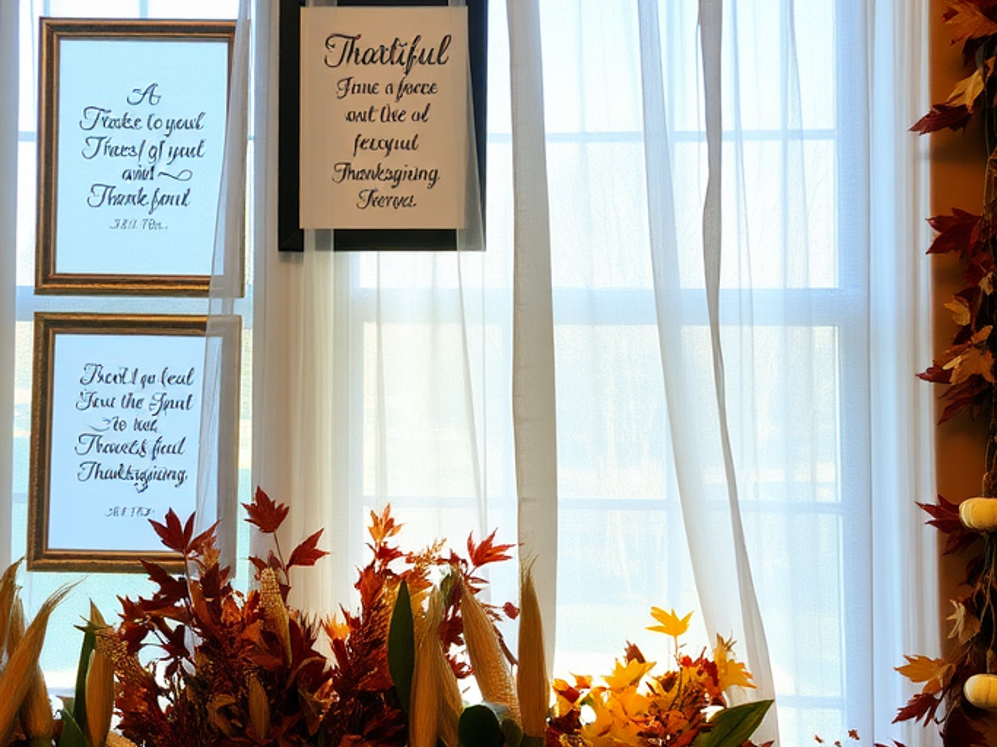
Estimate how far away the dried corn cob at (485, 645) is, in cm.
199.3
